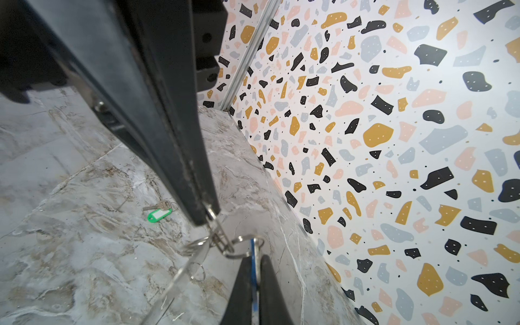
* **the green tag z distance from camera (cm):** 37.2
* **sideways move to the green tag (cm):** left by 19.3
